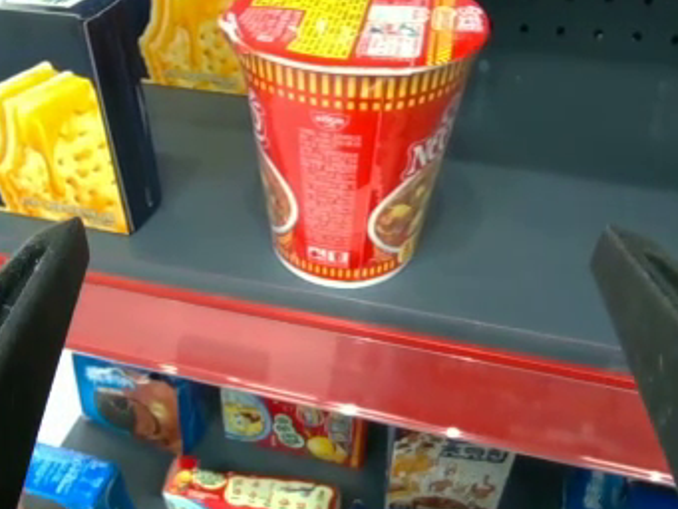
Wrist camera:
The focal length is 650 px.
> Is the spot at 378,466 further away from the camera than the spot at 122,339?
[A] No
[B] Yes
B
> Tell me the distance between the spot at 440,146 and the spot at 432,309.
[A] 11 cm
[B] 6 cm
B
> which of the spot at 267,114 and the spot at 432,309 does the camera see from farther away
[A] the spot at 432,309
[B] the spot at 267,114
A
> how far apart the spot at 362,350 and the spot at 378,466
[A] 25 cm
[B] 40 cm
[C] 64 cm
[D] 16 cm
B
> How far is the spot at 267,114 from the spot at 122,339?
[A] 12 cm
[B] 6 cm
A
> Tell me the distance from the viewpoint to the spot at 440,146.
[A] 80 cm
[B] 44 cm
[C] 24 cm
[D] 147 cm
C
> Along the viewing direction, how far away is the spot at 362,350?
[A] 26 cm
[B] 50 cm
A
